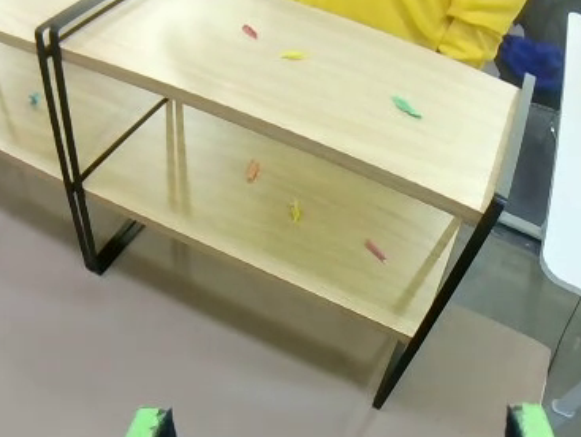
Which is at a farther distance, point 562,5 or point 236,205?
point 562,5

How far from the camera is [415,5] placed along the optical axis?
2.430 ft

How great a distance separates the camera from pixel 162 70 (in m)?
0.465

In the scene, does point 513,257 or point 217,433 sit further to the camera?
point 513,257

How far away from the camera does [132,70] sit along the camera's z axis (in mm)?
463

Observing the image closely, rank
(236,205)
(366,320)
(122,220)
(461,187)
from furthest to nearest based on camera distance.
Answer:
(122,220) > (236,205) > (366,320) > (461,187)

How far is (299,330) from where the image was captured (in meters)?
0.691

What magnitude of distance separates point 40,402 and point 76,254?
0.224 metres

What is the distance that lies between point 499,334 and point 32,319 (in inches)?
23.79

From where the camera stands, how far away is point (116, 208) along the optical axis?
2.030ft

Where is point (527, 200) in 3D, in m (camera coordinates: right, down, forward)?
(0.807, -0.072, 1.848)

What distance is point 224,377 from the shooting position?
2.084 feet

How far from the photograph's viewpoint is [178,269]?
74.0 centimetres

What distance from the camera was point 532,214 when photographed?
5.914 feet

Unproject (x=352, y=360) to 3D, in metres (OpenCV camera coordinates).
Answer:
(0.073, 0.168, 0.665)

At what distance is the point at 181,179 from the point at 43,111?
24.2 cm

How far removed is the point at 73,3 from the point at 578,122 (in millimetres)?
1034

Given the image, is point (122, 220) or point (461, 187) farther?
point (122, 220)

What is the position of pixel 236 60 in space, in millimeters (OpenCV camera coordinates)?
(-47, -136, 484)

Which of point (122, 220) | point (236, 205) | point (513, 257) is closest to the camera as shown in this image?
point (236, 205)

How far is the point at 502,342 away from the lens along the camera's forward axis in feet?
2.315

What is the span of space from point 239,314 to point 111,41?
362 millimetres

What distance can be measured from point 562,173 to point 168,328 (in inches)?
29.38
